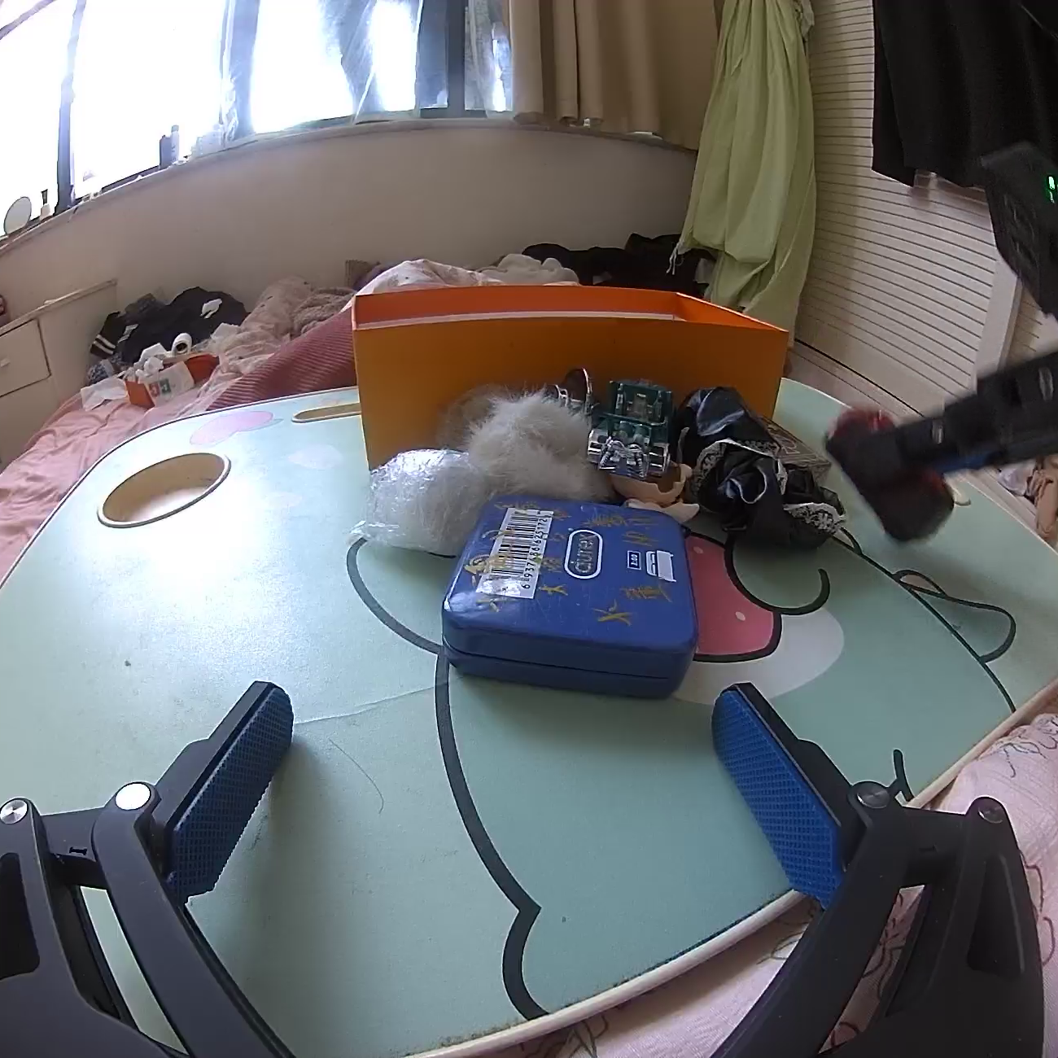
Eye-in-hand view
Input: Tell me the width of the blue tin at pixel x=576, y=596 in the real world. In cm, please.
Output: Roughly 6.4 cm.
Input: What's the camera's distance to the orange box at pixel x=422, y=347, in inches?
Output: Depth: 7.6 in.
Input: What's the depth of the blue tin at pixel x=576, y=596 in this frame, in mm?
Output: Looks like 126 mm.
